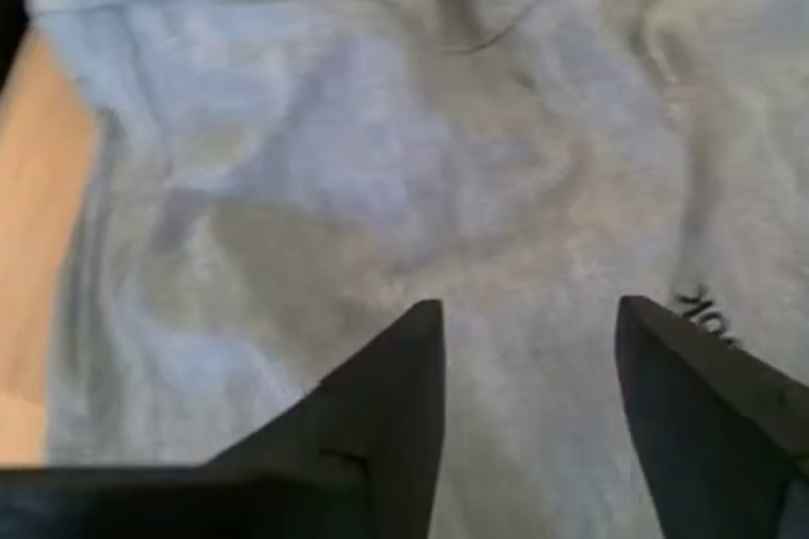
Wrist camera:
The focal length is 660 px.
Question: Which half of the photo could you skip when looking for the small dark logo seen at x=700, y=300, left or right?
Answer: Left.

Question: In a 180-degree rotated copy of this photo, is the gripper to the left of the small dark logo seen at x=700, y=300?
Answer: No.

